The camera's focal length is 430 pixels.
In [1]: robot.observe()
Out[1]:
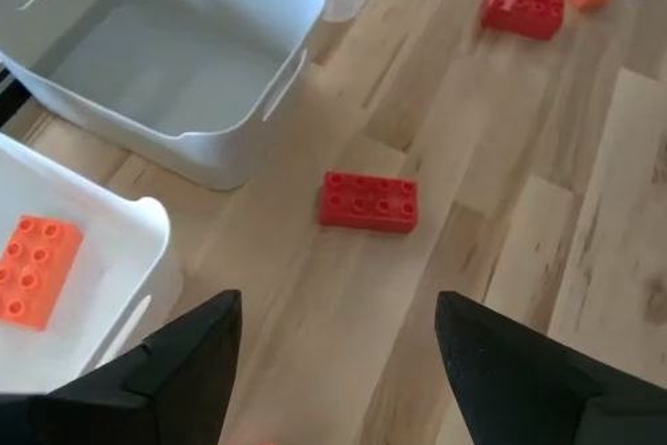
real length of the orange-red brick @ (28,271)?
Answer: It comes to about 6.2 centimeters.
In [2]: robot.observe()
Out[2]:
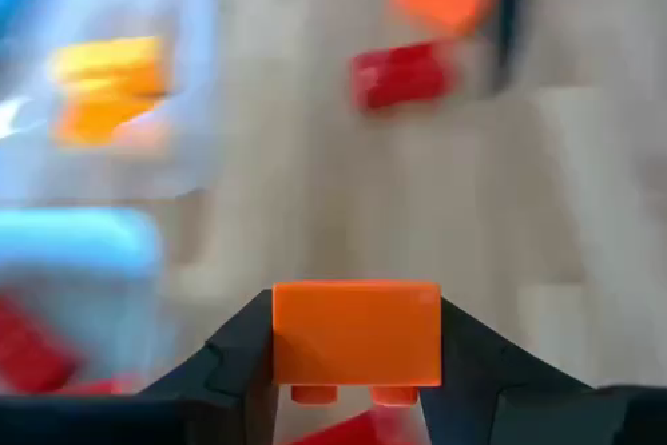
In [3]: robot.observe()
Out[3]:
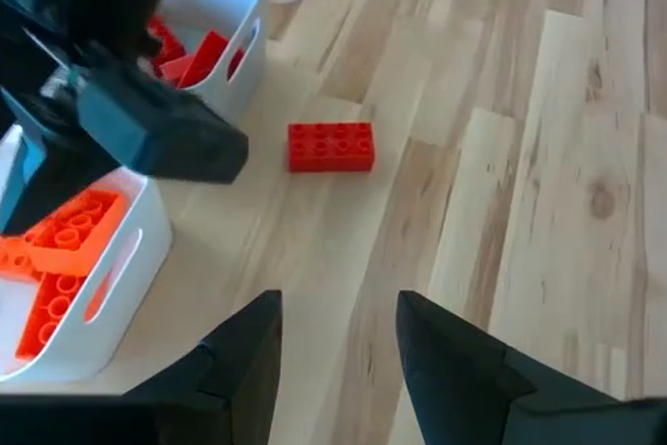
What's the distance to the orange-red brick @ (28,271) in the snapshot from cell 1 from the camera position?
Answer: Close to 24.5 centimeters.
